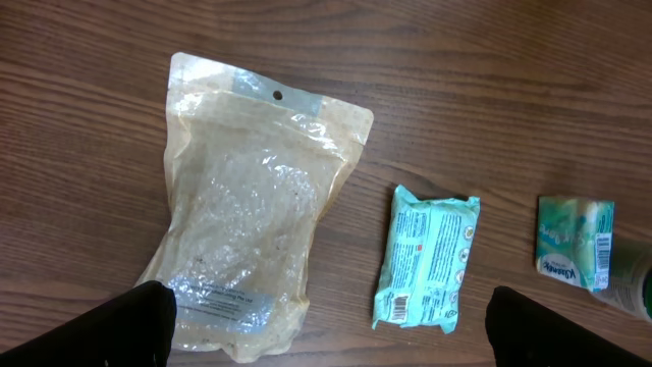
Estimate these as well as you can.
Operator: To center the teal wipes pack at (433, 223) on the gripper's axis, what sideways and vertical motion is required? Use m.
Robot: 0.089 m right, then 0.078 m down
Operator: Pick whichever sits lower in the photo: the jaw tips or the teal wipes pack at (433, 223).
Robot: the jaw tips
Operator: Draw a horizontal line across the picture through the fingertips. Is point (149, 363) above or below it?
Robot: below
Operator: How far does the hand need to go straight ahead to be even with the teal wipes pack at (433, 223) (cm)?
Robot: 16.2 cm
